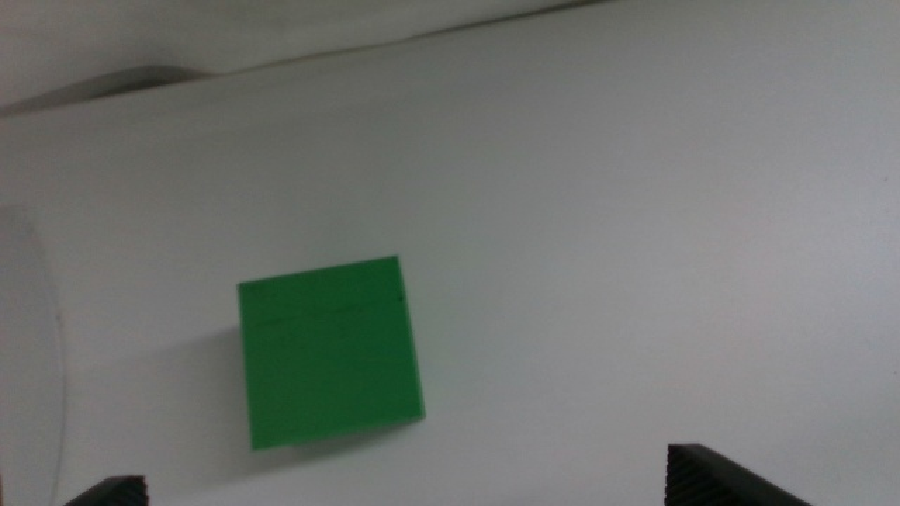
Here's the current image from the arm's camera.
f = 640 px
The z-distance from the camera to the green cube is 19.9 cm.
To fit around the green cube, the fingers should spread 5.3 cm.
